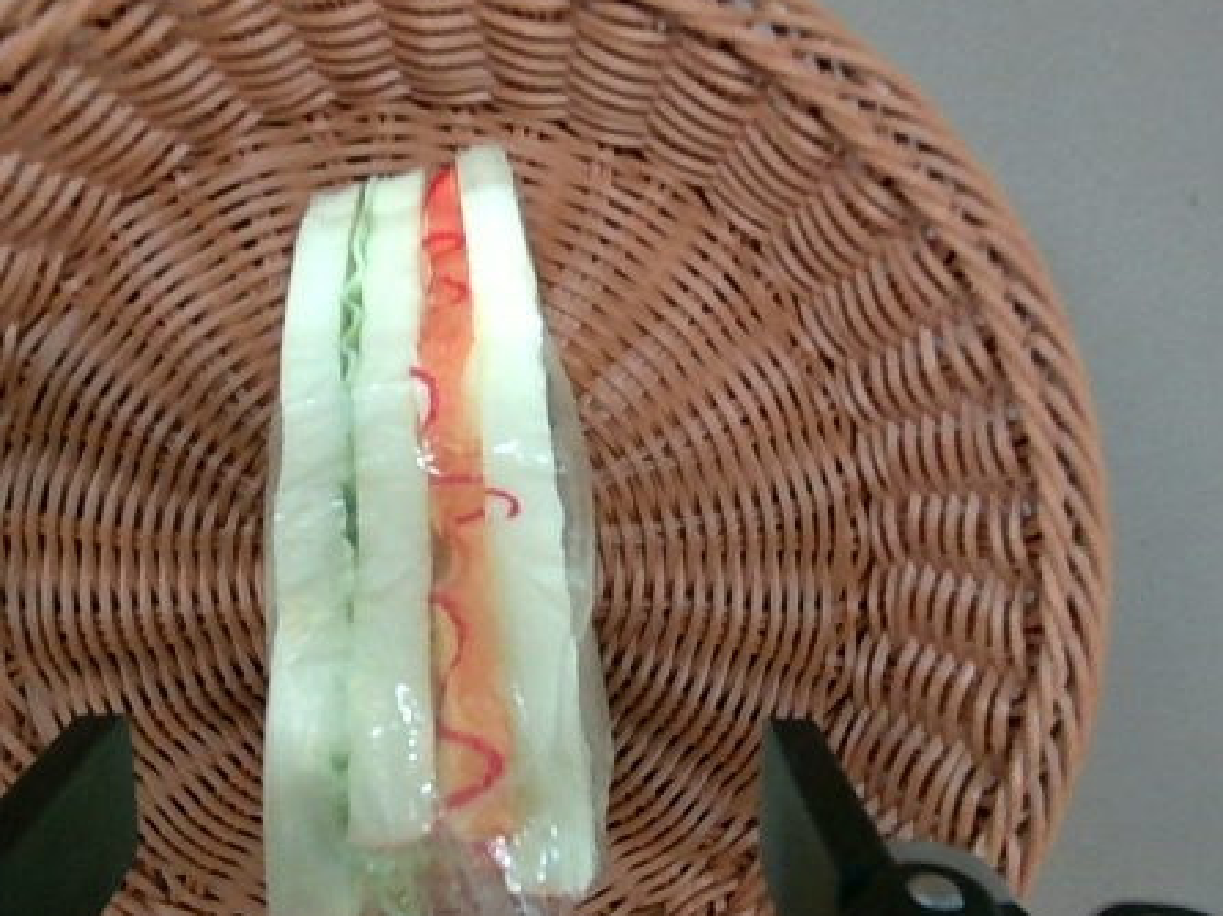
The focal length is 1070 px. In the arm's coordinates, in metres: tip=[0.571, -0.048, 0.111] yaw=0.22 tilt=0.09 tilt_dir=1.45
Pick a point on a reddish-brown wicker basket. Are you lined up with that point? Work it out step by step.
Reddish-brown wicker basket: pixel (854, 272)
Going straight down, the gripper lands at: (455, 736)
Offset right in the picture: about 0.088 m
Offset up in the picture: about 0.073 m
Picture right, in the arm's axes = (cos(yaw), sin(yaw)) = (cos(0.22), sin(0.22)) = (0.976, 0.218)
Picture up, in the arm's axes = (-sin(yaw), cos(yaw)) = (-0.218, 0.976)
Move = offset right * picture right + offset up * picture up = 0.088 * (0.976, 0.218) + 0.073 * (-0.218, 0.976) = (0.070, 0.090) m
Goal = tip + move = (0.571, -0.048) + (0.070, 0.090) = (0.641, 0.042) m
Length of the move = sqrt(0.070^2 + 0.090^2) = 0.114 m
Lined up (within 0.02 m)? 0.114 >= 0.02, so no
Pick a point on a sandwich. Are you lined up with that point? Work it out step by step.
Sandwich: pixel (431, 577)
Going straight down, the gripper lands at: (455, 736)
Offset right in the picture: about -0.003 m
Offset up in the picture: about 0.025 m
Picture right, in the arm's axes = (cos(yaw), sin(yaw)) = (cos(0.22), sin(0.22)) = (0.976, 0.218)
Picture up, in the arm's axes = (-sin(yaw), cos(yaw)) = (-0.218, 0.976)
Move = offset right * picture right + offset up * picture up = -0.003 * (0.976, 0.218) + 0.025 * (-0.218, 0.976) = (-0.008, 0.024) m
Goal = tip + move = (0.571, -0.048) + (-0.008, 0.024) = (0.563, -0.024) m
Length of the move = sqrt((-0.008)^2 + 0.024^2) = 0.025 m
Lined up (within 0.02 m)? 0.025 >= 0.02, so no
